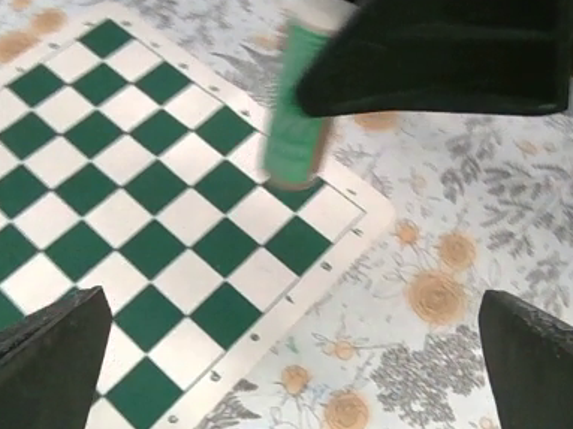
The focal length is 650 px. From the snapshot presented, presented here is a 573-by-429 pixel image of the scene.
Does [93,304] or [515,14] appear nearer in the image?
[93,304]

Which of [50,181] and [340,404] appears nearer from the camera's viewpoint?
[340,404]

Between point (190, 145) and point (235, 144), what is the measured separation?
3.5 centimetres

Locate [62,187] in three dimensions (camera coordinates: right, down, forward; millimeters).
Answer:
(-169, -20, 488)

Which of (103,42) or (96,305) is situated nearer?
(96,305)

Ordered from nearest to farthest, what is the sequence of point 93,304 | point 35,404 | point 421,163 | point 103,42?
point 35,404
point 93,304
point 421,163
point 103,42

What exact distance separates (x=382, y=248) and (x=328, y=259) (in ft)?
0.14

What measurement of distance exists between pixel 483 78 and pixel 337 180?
1.017ft

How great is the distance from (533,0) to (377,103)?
53 millimetres

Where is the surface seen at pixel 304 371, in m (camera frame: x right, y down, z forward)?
(0.012, 0.103, 0.421)

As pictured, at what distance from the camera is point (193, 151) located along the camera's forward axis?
1.669 ft

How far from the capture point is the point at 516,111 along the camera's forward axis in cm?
19.0

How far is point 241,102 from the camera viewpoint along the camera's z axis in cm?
53.5

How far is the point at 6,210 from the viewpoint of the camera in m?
0.48

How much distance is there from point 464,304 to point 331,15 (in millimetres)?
300

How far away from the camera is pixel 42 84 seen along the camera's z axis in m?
0.54

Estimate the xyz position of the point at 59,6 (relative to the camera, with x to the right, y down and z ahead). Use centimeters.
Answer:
(-20.6, -18.9, 58.8)

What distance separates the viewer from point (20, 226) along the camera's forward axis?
1.540 feet

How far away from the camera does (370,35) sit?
18.7cm

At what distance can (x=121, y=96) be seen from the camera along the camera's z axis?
21.07 inches

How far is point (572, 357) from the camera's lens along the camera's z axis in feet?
0.33

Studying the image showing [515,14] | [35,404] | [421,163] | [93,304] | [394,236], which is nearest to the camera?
[35,404]

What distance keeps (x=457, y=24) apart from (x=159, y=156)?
1.167 feet
